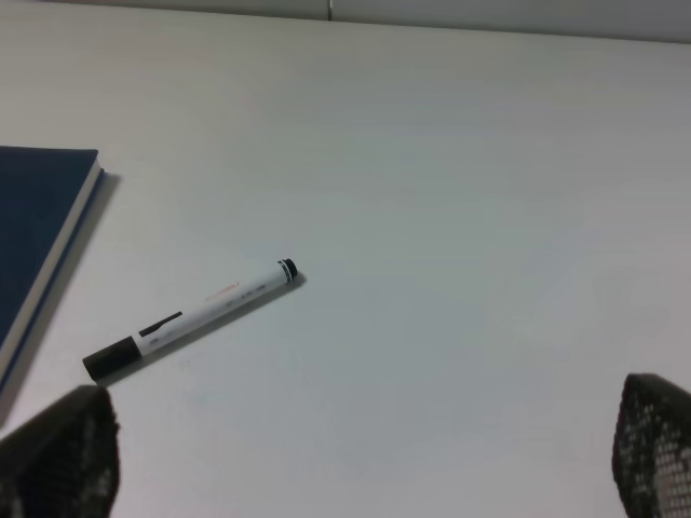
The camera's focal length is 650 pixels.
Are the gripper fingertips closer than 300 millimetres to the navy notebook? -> nope
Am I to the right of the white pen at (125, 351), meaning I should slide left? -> yep
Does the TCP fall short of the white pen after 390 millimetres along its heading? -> nope
